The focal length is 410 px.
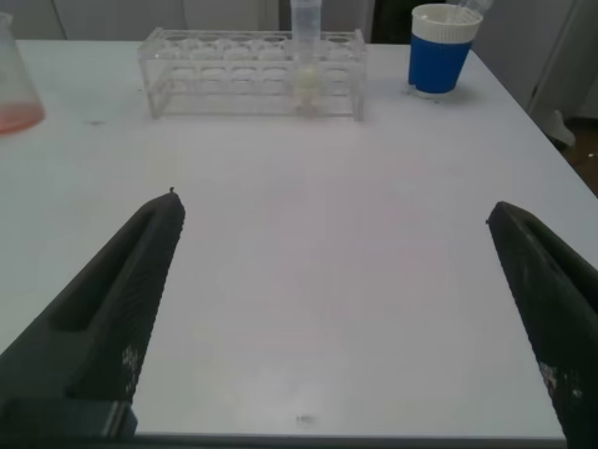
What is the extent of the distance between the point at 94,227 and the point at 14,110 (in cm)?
20.6

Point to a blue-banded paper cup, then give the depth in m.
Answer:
(442,48), 0.450 m

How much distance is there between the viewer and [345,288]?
0.279 meters

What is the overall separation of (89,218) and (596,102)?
2.105 metres

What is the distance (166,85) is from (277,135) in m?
0.151

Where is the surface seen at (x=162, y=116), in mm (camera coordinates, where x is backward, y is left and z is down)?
(-459, 154, -122)

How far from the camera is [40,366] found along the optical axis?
0.065 meters

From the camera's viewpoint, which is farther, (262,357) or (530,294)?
(262,357)

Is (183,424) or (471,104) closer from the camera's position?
(183,424)

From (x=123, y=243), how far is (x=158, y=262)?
0.036 feet

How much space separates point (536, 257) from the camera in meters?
0.096

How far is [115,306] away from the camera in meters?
0.077

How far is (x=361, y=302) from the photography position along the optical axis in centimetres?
27.1

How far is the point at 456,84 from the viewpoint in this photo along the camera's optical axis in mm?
528

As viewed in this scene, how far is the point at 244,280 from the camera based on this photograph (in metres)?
0.284

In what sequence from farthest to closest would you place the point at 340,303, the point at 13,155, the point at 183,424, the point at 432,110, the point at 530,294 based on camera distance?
the point at 432,110 → the point at 13,155 → the point at 340,303 → the point at 183,424 → the point at 530,294

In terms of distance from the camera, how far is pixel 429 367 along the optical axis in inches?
9.30

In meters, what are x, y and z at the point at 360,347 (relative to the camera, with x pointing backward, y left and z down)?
(-0.246, -0.038, 0.075)
